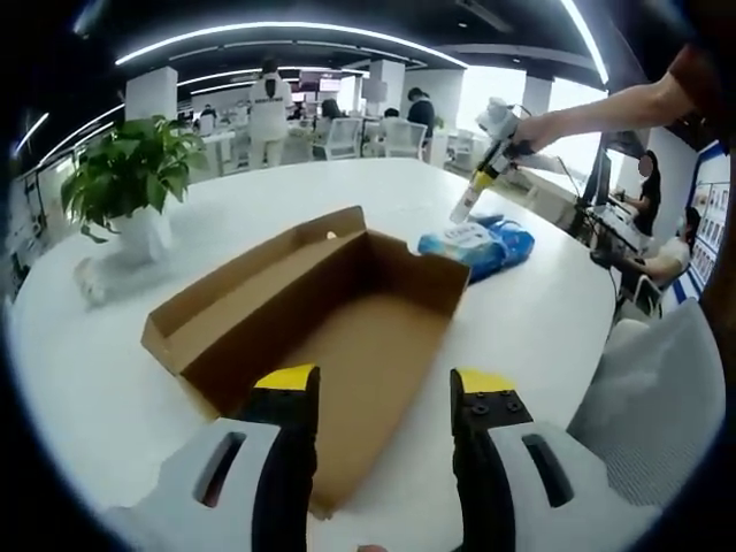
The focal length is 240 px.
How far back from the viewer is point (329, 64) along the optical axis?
498.3 centimetres

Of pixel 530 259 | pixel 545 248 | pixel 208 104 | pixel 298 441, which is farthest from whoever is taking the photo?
pixel 208 104

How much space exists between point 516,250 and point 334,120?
269.4cm

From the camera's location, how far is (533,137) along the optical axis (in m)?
0.340

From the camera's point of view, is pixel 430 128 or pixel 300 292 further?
pixel 430 128

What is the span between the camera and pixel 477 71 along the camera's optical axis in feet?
12.951

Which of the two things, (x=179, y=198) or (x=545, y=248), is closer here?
(x=179, y=198)

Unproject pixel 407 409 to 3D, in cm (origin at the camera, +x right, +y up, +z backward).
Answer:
(3.1, -14.9, -22.1)

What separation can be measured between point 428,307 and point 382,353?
102 mm

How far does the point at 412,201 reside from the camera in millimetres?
689

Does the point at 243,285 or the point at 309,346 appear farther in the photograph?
the point at 243,285

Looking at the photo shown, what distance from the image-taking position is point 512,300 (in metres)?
0.375

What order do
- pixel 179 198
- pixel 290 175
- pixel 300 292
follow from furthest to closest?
pixel 290 175
pixel 179 198
pixel 300 292

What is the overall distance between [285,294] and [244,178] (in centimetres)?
77.9

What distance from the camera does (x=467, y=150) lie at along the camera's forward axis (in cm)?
443.0

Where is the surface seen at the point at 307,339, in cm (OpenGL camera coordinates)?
(-8.6, -8.9, -28.0)

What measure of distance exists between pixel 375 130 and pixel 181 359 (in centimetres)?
349.2

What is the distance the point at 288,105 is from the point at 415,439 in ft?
9.761

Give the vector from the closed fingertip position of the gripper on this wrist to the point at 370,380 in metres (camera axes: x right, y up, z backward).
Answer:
(-0.005, -0.073, -0.122)

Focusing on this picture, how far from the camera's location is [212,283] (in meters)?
0.290

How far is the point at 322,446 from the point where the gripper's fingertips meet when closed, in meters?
0.138

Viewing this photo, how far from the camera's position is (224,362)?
0.183 m

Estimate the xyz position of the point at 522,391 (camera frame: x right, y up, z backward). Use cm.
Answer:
(18.0, -15.5, -23.5)

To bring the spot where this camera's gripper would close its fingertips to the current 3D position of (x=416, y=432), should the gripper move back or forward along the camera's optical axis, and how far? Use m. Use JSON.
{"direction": "forward", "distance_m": 0.076}

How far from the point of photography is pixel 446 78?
4611 millimetres

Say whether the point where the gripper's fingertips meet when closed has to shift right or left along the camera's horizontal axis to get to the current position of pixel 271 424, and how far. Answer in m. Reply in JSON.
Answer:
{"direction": "left", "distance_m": 0.033}

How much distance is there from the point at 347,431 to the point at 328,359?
89 mm
